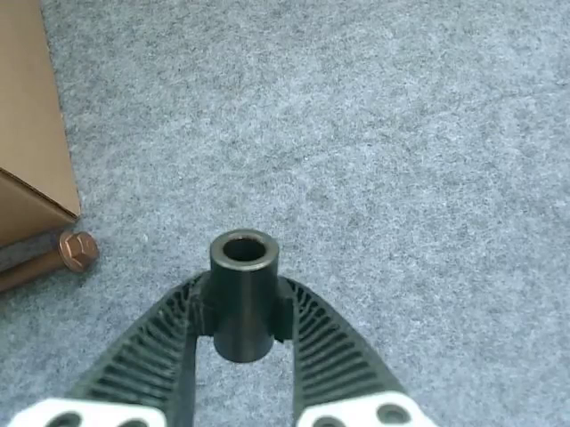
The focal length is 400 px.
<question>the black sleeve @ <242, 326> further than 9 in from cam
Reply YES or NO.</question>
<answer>NO</answer>
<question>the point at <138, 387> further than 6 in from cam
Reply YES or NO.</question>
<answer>NO</answer>
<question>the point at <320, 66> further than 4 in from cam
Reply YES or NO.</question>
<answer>YES</answer>
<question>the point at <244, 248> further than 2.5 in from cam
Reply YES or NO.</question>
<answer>YES</answer>
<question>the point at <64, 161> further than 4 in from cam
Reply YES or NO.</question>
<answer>YES</answer>
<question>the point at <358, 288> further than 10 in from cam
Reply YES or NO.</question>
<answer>NO</answer>
